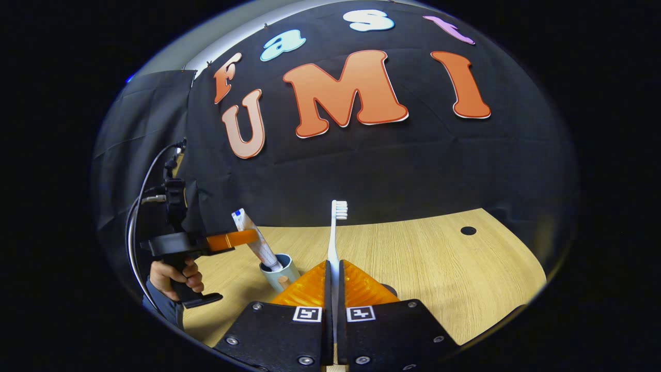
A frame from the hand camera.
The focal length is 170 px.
Q1. Measure the straight-line distance from the point at <402, 156> to the point at <275, 76>. (Unit: centimetres)
A1. 58.9 centimetres

Q2. Let me know the depth of the point at <366, 264>. (Unit: centimetres)
A2. 38.0 centimetres

Q3. the camera and the point at <467, 204> more than 100 centimetres apart? Return a boolean.
A3. false

Q4. How far back from the lens is the point at <275, 76>, in centimetres?
A4. 47.4 centimetres

Q5. How far apart, point to point, are the point at <281, 109> and the point at <467, 204>, in centimetres?
A5. 78.8 centimetres

Q6. So how far away from us is the point at <402, 156> in this picture, in centimetres?
A6. 46.5 centimetres

Q7. what's the real distance the point at <366, 264> to the point at <405, 121>
(Unit: centimetres)
A7. 46.5 centimetres

